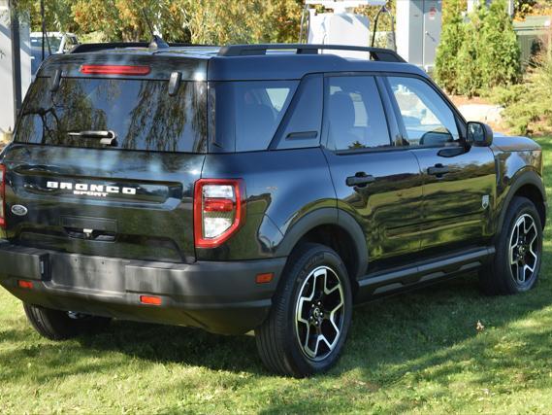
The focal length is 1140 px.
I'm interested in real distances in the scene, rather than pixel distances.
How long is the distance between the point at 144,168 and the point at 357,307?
2.68m

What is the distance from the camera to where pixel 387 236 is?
6937 mm

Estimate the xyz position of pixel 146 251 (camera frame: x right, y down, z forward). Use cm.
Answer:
(-67, 23, 590)

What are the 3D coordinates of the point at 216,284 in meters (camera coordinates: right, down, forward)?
(-0.30, 0.39, 5.77)

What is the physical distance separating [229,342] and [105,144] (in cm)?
165

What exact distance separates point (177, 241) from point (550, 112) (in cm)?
1499

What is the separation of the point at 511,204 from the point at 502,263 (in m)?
0.46

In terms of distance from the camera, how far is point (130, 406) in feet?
19.0

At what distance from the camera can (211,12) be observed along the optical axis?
1917 centimetres

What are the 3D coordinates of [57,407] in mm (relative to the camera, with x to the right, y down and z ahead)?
(-1103, 1010, 5763)

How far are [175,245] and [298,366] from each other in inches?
39.7

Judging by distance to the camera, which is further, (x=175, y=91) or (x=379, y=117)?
(x=379, y=117)

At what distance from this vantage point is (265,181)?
5899 mm

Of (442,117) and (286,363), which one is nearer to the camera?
(286,363)

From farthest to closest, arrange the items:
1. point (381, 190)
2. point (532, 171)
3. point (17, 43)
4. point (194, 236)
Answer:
1. point (17, 43)
2. point (532, 171)
3. point (381, 190)
4. point (194, 236)

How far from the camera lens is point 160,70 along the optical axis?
19.8 ft

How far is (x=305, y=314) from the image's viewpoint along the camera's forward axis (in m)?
6.35

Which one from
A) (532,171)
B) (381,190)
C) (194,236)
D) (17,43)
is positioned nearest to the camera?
(194,236)

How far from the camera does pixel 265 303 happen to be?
596 centimetres

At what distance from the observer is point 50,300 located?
626 centimetres

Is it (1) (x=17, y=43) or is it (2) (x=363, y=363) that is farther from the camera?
(1) (x=17, y=43)

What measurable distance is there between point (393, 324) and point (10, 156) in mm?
2745

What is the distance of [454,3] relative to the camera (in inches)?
1167
